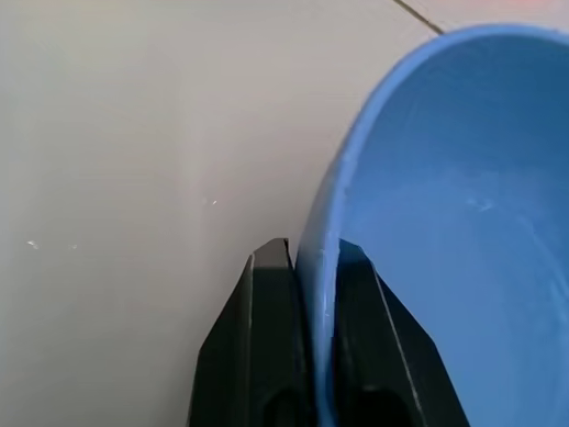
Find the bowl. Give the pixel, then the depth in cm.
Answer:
(487, 236), 14.0 cm

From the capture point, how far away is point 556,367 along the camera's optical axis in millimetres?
140

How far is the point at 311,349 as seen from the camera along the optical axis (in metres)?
0.065

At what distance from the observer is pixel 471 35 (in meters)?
0.082

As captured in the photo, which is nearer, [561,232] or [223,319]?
[223,319]

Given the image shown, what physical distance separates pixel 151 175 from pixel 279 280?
0.100 m

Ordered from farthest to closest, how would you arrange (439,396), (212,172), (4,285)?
(212,172), (4,285), (439,396)

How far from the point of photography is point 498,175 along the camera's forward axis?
138 mm

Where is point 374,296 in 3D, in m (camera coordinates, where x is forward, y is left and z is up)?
(0.069, -0.014, -0.013)

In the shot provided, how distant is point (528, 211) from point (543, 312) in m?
0.034

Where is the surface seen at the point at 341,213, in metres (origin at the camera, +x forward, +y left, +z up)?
(0.069, -0.009, 0.000)

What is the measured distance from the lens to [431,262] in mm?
131

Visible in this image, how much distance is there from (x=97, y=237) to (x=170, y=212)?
2.5 cm

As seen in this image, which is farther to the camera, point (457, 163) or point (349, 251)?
point (457, 163)

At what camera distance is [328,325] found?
0.212ft

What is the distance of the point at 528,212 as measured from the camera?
0.475 feet

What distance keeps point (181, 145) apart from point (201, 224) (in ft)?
0.117

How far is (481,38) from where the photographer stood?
0.274ft
